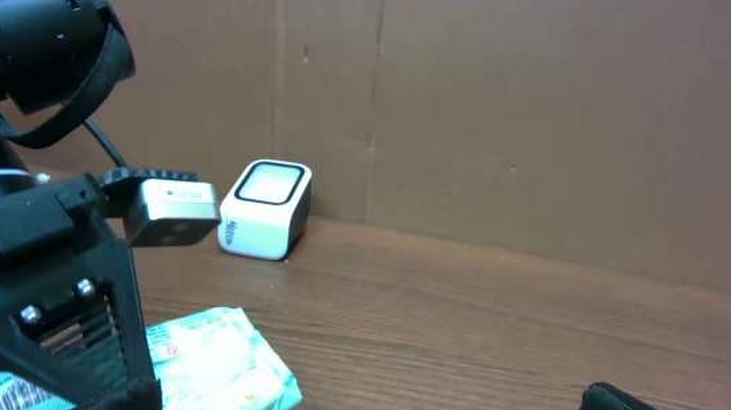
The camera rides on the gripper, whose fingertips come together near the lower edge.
1. Relative to the hand, does the barcode seen at (20, 394) fall on the left or right?
left
2. How far ahead of the fingertips is the barcode seen at (20, 394), measured along the gripper's pointing direction?
about 0.065 m
